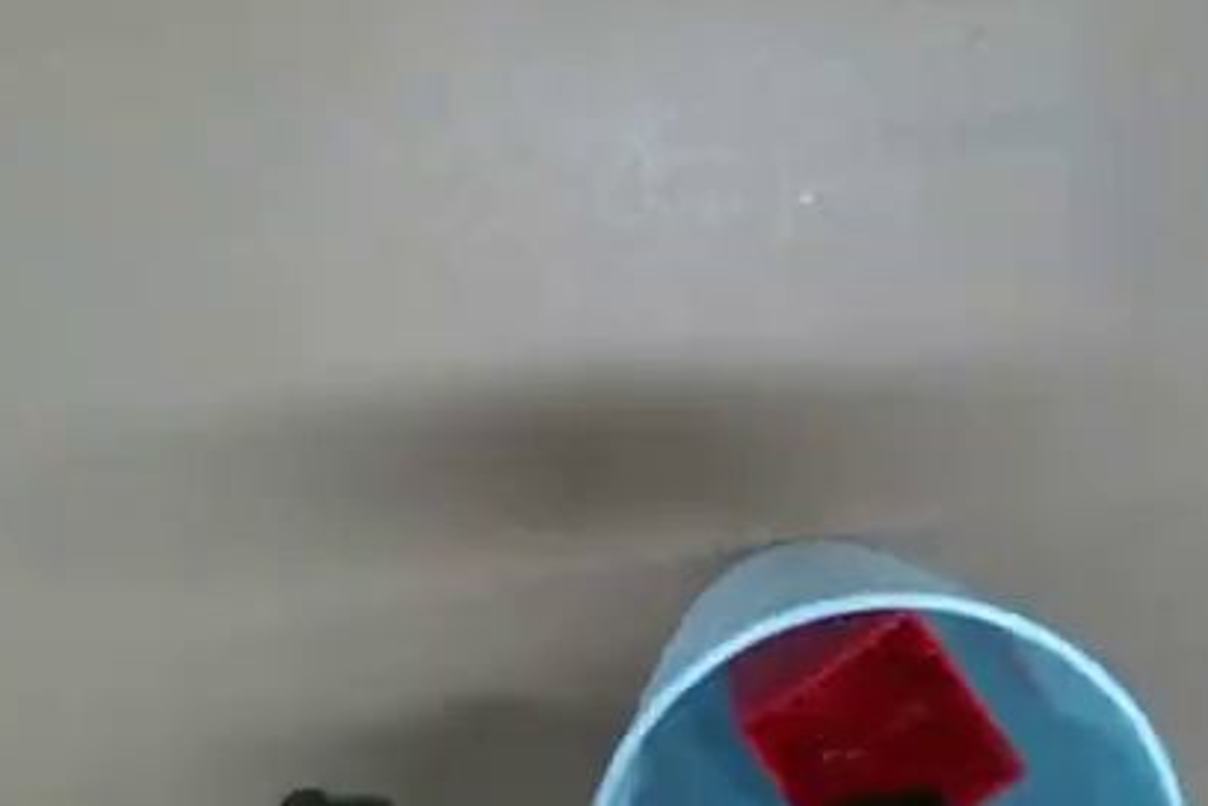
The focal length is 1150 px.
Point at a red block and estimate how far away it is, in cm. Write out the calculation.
Location: (854, 703)
Edges: (781, 787), (956, 665)
Apparent size = √((956 - 781)² + (787 - 665)²) = 213 px
Actual size ≈ 3.1 cm
Depth = focal length × actual size / apparent size = 1150 × 3.1 / 213 = 16.7 cm
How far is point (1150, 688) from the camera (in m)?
0.23
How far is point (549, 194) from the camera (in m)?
0.21
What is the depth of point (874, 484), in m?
0.22
